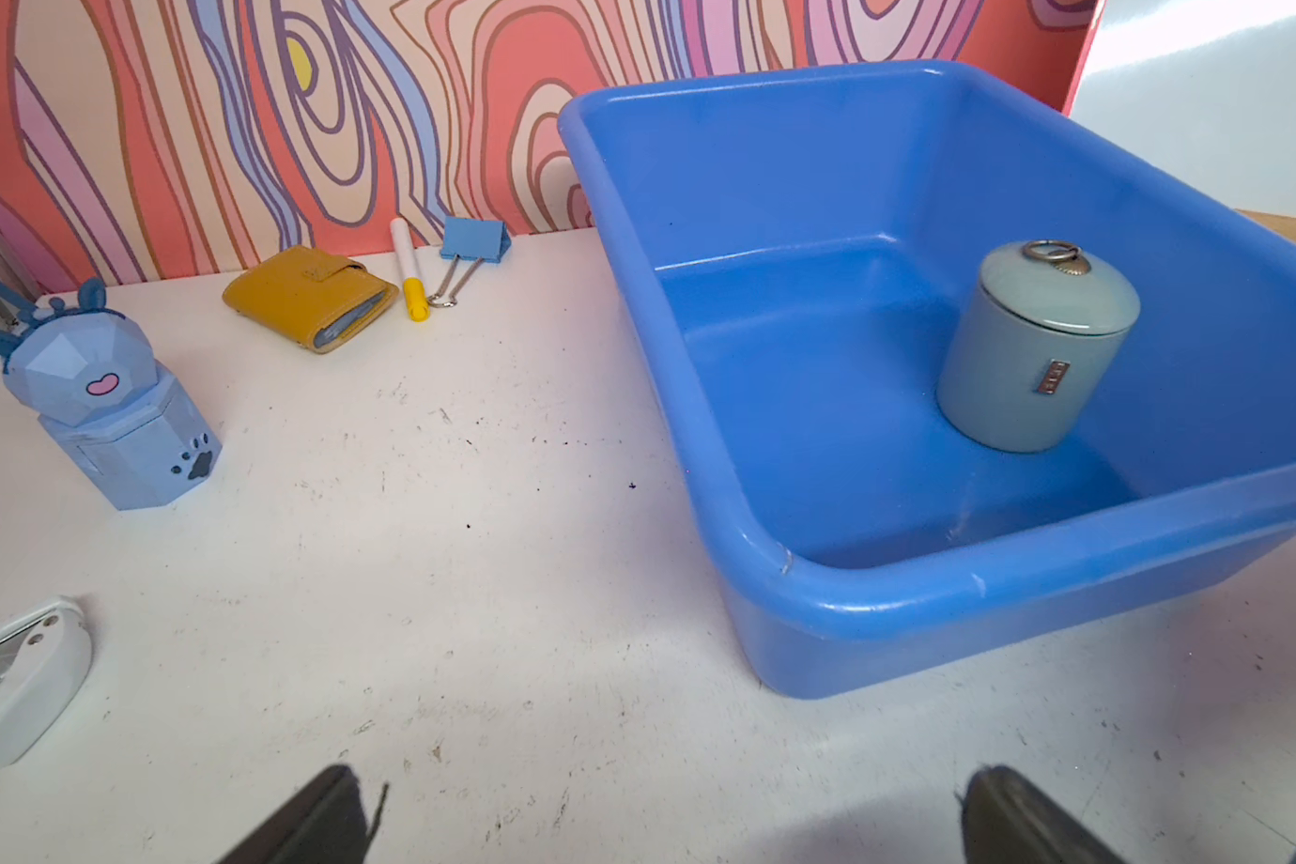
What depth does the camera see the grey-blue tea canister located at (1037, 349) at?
The distance between the camera and the grey-blue tea canister located at (1037, 349) comes out to 325 mm.
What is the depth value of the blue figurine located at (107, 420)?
The blue figurine located at (107, 420) appears at a camera distance of 316 mm.
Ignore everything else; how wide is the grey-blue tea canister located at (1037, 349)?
The real-world width of the grey-blue tea canister located at (1037, 349) is close to 78 mm.
